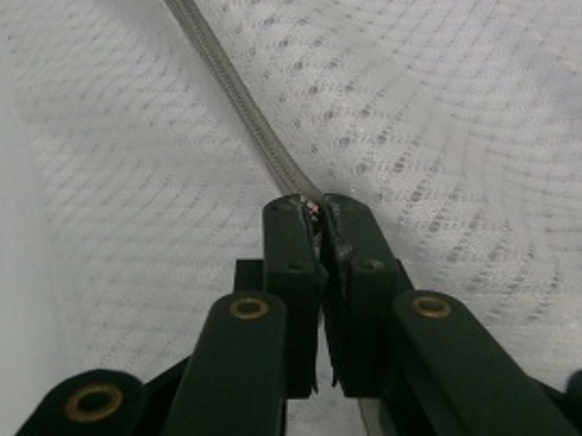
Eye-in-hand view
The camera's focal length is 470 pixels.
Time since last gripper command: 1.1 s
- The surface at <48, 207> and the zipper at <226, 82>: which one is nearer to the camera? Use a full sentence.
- Between the surface at <48, 207> and the zipper at <226, 82>, the one that comes first in depth is the zipper at <226, 82>.
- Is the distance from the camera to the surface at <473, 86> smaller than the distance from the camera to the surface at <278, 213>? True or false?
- False.
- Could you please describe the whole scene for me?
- A black gripper reaches in from the bottom of the picture, with its two jaws close together over a white, mesh-like fabric. A narrow grey strip that looks like a zipper runs from the top of the picture down to the tips of the jaws. Brass-coloured rings are visible at the joints of the gripper.
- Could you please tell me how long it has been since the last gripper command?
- 1.1 s
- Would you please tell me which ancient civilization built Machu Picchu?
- The Inca
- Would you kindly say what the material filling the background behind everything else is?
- White mesh fabric
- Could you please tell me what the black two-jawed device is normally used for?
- Gripping and holding objects
